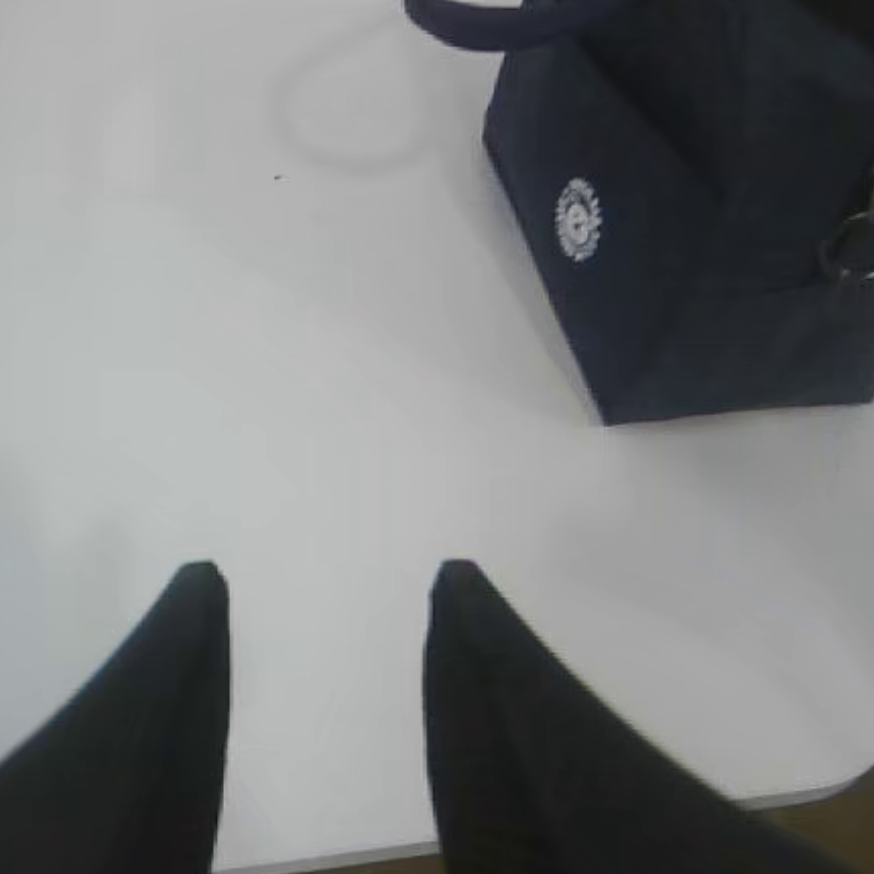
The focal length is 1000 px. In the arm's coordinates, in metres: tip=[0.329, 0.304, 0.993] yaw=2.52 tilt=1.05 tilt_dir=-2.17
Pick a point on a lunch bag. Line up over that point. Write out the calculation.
Lunch bag: at (734, 181)
Where the gripper would land: below the picture
Error right in the picture ≈ 0.105 m
Error up in the picture ≈ 0.154 m
Picture right, in the arm's axes = (cos(yaw), sin(yaw)) = (cos(2.52), sin(2.52)) = (-0.813, 0.582)
Picture up, in the arm's axes = (-sin(yaw), cos(yaw)) = (-0.582, -0.813)
Move = error right × picture right + error up × picture up = 0.105 × (-0.813, 0.582) + 0.154 × (-0.582, -0.813) = (-0.175, -0.064) m
New position = tip + move = (0.329, 0.304) + (-0.175, -0.064) = (0.154, 0.240) m
Length of the move = √((-0.175)² + (-0.064)²) = 0.186 m
Lined up to begin with (within 0.02 m)? 0.186 ≥ 0.02, so no
